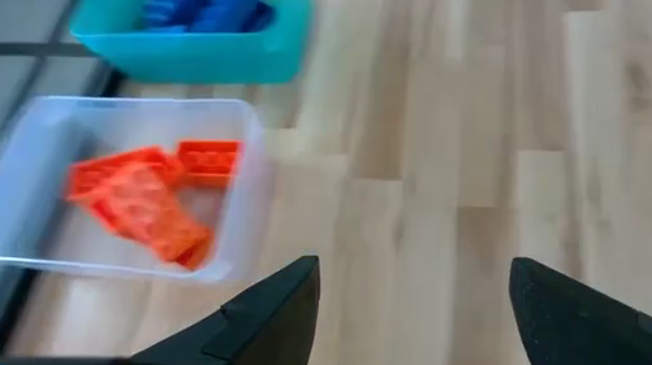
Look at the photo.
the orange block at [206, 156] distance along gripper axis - 221mm
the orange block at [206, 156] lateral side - left
